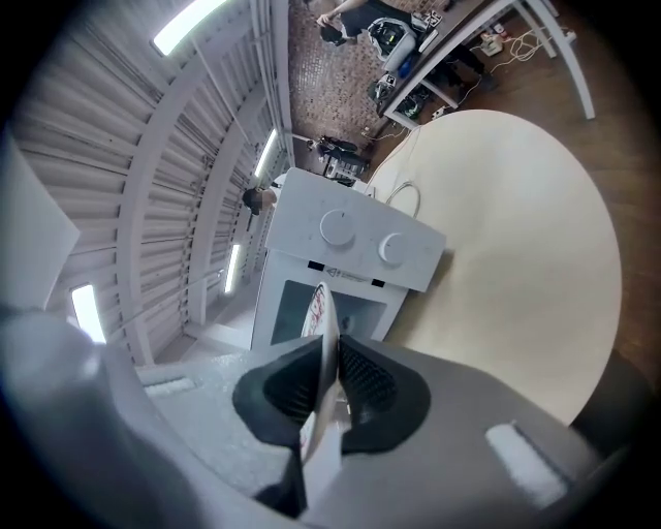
When you look at this picture and think about how far things are from the camera, which would you say is nearer, the point at (232, 217) or the point at (374, 248)?

The point at (374, 248).

What's the z-distance of the point at (208, 227) from the camera? [m] No need to be exact.

2.3 metres.

What's the z-distance of the point at (227, 204) from the camera? [m] No need to be exact.

3.1 metres.

Less than 0.2 metres between the lens and the point at (411, 148)? Return a boolean.

False

Next: the point at (446, 324) or the point at (211, 226), which is closer to the camera?

The point at (446, 324).

What's the distance between the point at (232, 217) and the point at (374, 248)? [m] No need to be exact.

4.5 metres.

